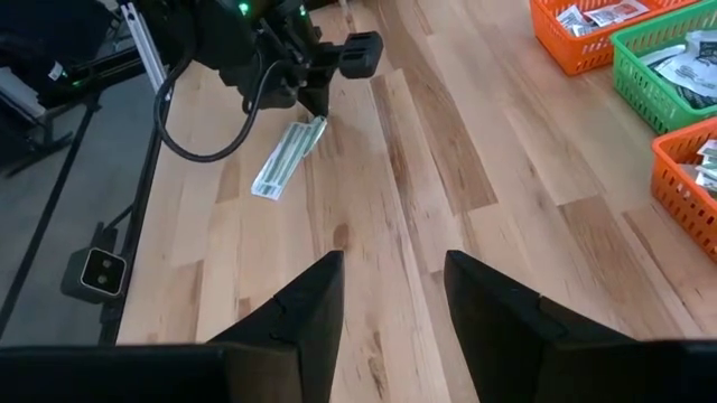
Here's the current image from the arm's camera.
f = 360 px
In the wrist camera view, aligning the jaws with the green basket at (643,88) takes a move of 23.4 cm to the right and 3.7 cm up.
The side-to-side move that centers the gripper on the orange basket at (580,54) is 20.3 cm to the right.
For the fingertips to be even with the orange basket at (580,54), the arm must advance 29.1 cm.
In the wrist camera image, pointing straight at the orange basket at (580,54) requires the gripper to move up.
